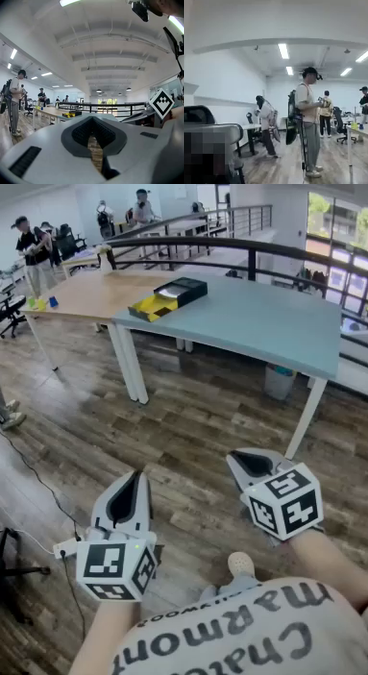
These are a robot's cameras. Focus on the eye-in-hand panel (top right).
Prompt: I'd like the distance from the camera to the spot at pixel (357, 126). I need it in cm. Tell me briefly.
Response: 162 cm.

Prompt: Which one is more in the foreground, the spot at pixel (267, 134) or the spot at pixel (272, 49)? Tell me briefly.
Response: It's the spot at pixel (267, 134).

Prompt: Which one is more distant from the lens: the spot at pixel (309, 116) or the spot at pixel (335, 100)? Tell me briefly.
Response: That's the spot at pixel (335, 100).

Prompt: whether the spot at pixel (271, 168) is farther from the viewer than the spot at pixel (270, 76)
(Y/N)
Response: N

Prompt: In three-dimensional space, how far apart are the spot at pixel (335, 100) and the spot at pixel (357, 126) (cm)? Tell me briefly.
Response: ~396 cm

